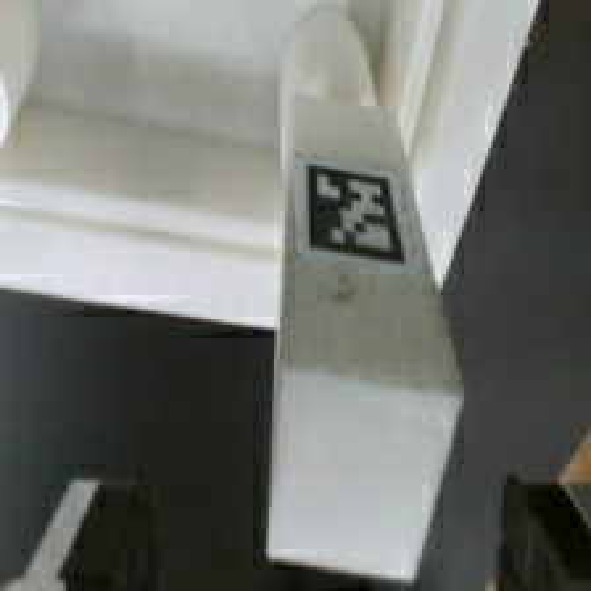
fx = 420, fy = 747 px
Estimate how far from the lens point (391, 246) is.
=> Depth: 8.9 cm.
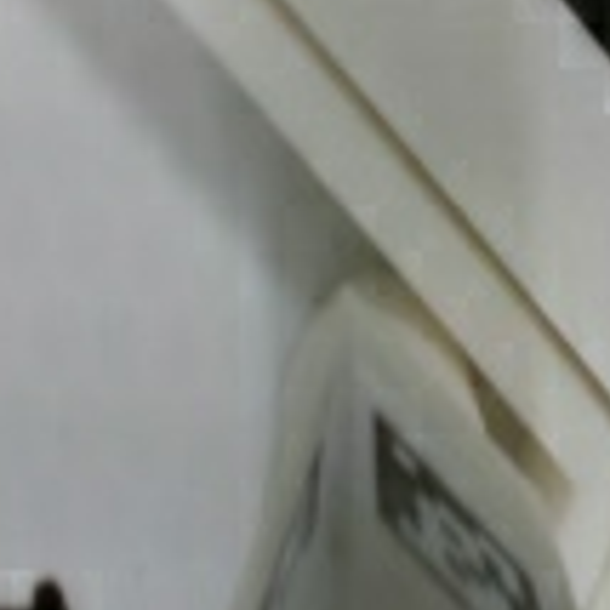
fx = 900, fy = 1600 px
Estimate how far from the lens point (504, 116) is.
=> Depth: 11.7 cm.
